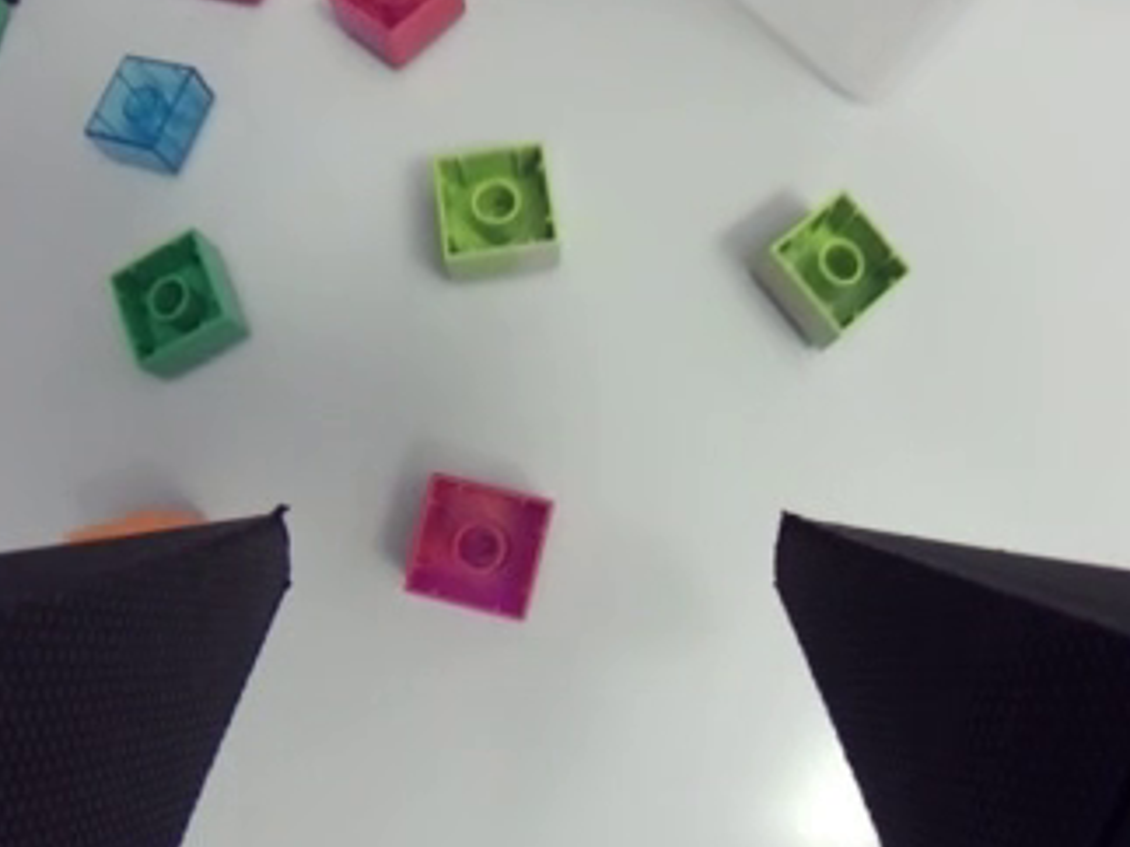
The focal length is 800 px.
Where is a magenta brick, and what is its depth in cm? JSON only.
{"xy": [477, 544], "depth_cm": 20.0}
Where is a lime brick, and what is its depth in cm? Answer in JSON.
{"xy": [495, 204], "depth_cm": 22.4}
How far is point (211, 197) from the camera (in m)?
0.243
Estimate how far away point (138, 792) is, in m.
0.061
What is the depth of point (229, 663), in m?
0.084
